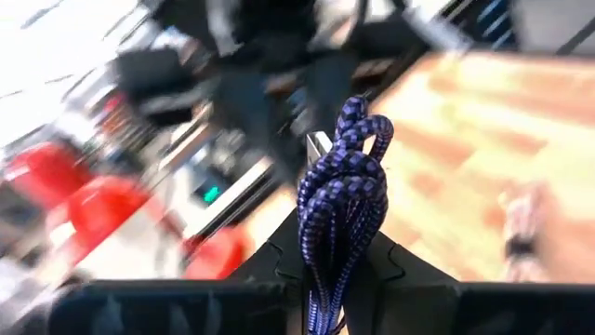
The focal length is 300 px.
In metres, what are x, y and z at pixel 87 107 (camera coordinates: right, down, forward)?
(-3.222, -0.961, 4.530)

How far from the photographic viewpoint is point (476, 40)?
710mm

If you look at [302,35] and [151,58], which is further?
[302,35]

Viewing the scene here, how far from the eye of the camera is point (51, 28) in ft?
11.906

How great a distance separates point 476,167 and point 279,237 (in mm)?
416

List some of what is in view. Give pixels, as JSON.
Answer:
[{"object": "purple-blue braided USB cable", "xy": [343, 209]}]

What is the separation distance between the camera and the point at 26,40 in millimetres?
3662

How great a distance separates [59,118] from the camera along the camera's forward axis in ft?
14.197

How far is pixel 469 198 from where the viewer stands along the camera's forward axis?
386mm

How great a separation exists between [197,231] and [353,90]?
720 mm

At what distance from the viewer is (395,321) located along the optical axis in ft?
0.172

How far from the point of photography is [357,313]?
0.073m

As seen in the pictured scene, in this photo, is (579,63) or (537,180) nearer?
(537,180)

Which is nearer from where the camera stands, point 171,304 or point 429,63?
point 171,304

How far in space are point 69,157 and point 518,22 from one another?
96.0cm

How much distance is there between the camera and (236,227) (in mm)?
717

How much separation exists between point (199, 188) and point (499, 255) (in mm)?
1903

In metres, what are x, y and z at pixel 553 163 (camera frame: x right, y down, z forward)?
(0.298, -0.009, 0.349)
